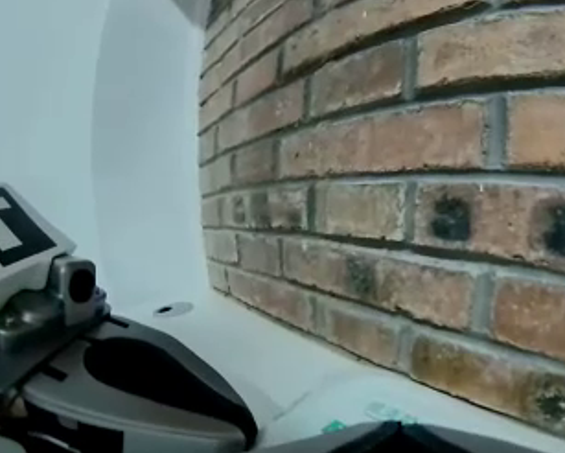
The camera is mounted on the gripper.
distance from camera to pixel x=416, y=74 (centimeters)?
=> 19
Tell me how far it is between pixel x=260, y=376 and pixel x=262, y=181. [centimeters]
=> 23
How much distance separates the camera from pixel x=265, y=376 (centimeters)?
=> 26
